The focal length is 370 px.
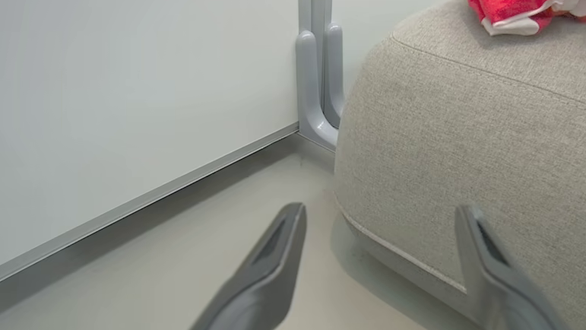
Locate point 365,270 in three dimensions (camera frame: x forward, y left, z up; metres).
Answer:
(0.519, -0.105, -0.152)

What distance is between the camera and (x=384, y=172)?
369 mm

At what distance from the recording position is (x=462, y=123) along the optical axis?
29.6 centimetres

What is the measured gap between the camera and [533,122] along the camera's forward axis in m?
0.260

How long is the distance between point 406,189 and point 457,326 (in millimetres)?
226

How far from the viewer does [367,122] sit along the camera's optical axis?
0.374m

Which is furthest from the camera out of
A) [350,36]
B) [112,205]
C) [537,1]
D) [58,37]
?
[350,36]

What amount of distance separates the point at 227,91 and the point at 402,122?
31.8 cm

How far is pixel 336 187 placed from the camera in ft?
1.493

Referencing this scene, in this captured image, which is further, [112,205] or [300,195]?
[300,195]

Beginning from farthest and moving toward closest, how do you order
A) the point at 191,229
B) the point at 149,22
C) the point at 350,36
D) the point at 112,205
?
1. the point at 350,36
2. the point at 191,229
3. the point at 112,205
4. the point at 149,22

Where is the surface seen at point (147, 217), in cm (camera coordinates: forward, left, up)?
(62.6, 22.1, -8.2)

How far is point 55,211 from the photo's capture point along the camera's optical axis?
483 mm

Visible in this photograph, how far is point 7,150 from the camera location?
425 millimetres

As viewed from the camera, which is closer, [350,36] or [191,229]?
[191,229]

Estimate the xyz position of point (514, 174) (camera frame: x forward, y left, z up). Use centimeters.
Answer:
(27.0, -17.9, -0.6)

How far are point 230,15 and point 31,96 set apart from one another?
24.7cm

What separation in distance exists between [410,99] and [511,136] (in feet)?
0.318

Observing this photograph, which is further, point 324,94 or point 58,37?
point 324,94

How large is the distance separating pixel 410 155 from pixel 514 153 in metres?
0.095

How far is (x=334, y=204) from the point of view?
2.087 ft

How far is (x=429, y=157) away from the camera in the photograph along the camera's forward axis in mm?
323

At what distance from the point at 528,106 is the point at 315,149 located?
1.717 feet
